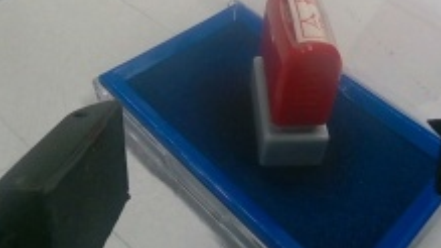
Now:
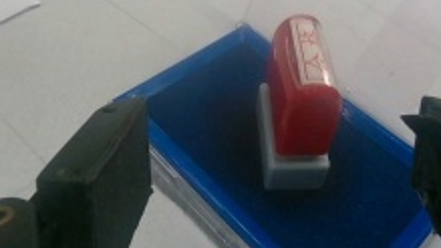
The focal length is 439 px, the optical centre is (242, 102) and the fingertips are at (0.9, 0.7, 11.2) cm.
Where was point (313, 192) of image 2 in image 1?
[312, 168]
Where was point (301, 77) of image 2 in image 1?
[296, 35]
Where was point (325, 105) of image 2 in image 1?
[323, 65]
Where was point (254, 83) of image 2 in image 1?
[248, 59]
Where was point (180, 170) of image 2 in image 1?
[170, 147]
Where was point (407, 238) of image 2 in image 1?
[413, 215]
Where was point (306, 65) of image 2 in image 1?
[303, 23]
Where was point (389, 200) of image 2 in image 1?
[393, 176]
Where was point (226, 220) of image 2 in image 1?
[221, 199]
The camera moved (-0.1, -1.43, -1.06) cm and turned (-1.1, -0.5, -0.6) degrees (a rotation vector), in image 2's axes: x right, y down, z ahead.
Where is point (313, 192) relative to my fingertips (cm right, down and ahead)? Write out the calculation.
Same point in image 1: (312, 168)
Lens distortion: small
With the camera's turn undone = (312, 168) rotated by (1.1, 0.5, 0.6) degrees = (315, 160)
Parallax in y = 160 − 192 = -32 px
Pixels from centre = 160 − 102 = 58 px
Depth = (focal length × move down − pixels from centre × move ahead) / parallax = (439 × (-1.43) − 58 × (-1.06)) / (-32) = (-627.77 − (-61.48)) / (-32) = -566.29 / (-32) = 17.7 cm
Right of the camera = (x − centre x) × depth / focal length = (313 − 242) × 17.7 / 439 = 2.9 cm
Down from the camera = (y − centre y) × depth / focal length = (192 − 102) × 17.7 / 439 = 3.6 cm
From the fingertips = (right, down, depth) − fingertips = (2.9, 3.6, 17.7) − (0.9, 0.7, 11.2) = (2.0, 2.9, 6.5) cm
Between the fingers? no
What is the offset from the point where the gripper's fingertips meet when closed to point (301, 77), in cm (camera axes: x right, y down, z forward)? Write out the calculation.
Same point in image 1: (296, 35)
Lens distortion: small
With the camera's turn undone = (296, 35) rotated by (1.1, 0.5, 0.6) degrees = (301, 27)
Parallax in y = 27 − 77 = -50 px
Pixels from centre = 27 − 102 = -75 px
Depth = (focal length × move down − pixels from centre × move ahead) / parallax = (439 × (-1.43) − (-75) × (-1.06)) / (-50) = (-627.77 − 79.5) / (-50) = -707.27 / (-50) = 14.1 cm
Right of the camera = (x − centre x) × depth / focal length = (301 − 242) × 14.1 / 439 = 1.9 cm
Down from the camera = (y − centre y) × depth / focal length = (77 − 102) × 14.1 / 439 = -0.8 cm
From the fingertips = (right, down, depth) − fingertips = (1.9, -0.8, 14.1) − (0.9, 0.7, 11.2) = (1.0, -1.5, 2.9) cm
Between the fingers? no
